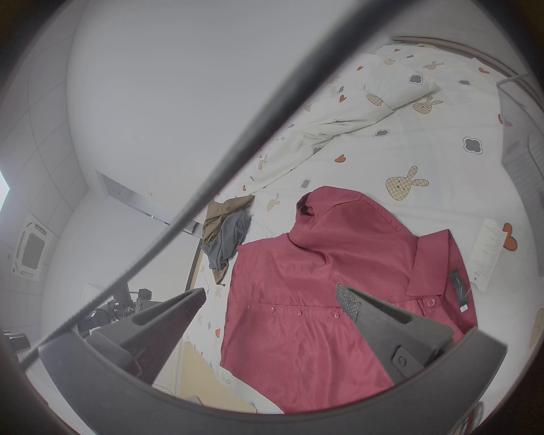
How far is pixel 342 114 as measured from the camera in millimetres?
381

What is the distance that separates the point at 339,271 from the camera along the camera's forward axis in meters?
0.240

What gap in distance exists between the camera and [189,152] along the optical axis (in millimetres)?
1178

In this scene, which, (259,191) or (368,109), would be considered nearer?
(368,109)

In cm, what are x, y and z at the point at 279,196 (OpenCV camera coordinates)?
(3.1, -8.4, 59.0)

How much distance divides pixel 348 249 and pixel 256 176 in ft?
2.144

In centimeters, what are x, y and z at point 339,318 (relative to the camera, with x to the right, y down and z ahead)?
(11.9, 17.7, 21.4)

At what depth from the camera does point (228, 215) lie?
2.411ft

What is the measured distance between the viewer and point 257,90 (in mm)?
751

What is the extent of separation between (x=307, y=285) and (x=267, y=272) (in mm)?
143

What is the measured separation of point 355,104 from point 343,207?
0.355 meters

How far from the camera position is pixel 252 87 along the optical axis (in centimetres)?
74.0

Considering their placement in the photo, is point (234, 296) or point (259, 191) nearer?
point (234, 296)

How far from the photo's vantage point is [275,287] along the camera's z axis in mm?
378

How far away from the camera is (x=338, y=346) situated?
189 millimetres

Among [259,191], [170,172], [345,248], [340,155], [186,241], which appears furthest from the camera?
[186,241]

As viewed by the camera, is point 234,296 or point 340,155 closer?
point 340,155

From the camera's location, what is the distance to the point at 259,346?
0.315 meters

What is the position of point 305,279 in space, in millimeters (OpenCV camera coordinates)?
(70, 126, 284)

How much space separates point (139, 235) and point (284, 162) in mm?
3937

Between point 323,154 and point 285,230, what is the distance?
0.296m

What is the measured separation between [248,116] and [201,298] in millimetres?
1118

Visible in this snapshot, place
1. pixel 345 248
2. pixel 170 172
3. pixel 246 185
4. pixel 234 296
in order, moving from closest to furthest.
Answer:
1. pixel 345 248
2. pixel 234 296
3. pixel 246 185
4. pixel 170 172
